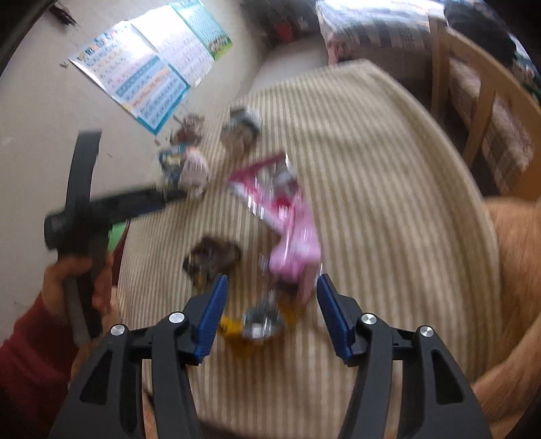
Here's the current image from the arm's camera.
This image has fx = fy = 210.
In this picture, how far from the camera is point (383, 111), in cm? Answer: 21.3cm.
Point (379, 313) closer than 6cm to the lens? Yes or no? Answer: no
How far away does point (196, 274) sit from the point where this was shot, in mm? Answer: 192mm, roughly.
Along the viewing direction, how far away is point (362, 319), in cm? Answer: Around 7.2cm.
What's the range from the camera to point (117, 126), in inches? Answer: Roughly 22.0in.
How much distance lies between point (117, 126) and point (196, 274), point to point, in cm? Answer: Looks like 76.0cm.
